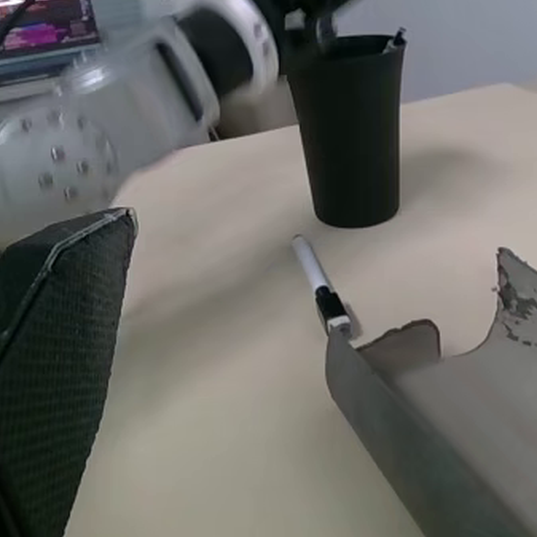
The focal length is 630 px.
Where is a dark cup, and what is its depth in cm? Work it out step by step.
Location: (365, 148)
Edge pixels: (300, 131), (399, 131)
Size in the image = 399 − 300 = 99 px
Real size ≈ 6.7 cm
Distance = focal length × real size / size in the image = 630 × 6.7 / 99 = 42.6 cm
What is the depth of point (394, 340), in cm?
26.8
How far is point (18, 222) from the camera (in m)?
0.244
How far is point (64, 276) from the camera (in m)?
0.074
